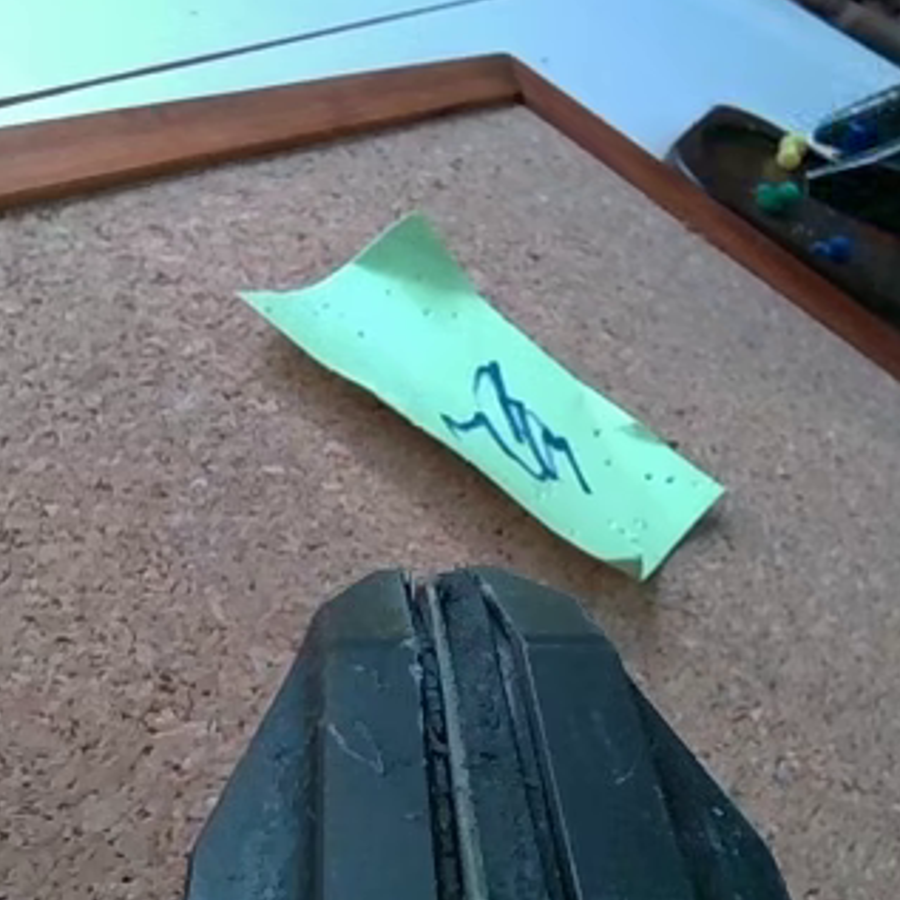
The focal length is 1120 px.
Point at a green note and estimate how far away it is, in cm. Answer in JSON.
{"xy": [398, 319], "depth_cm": 20.2}
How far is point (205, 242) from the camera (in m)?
0.200
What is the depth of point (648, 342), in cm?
23.6
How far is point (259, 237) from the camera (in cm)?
20.8
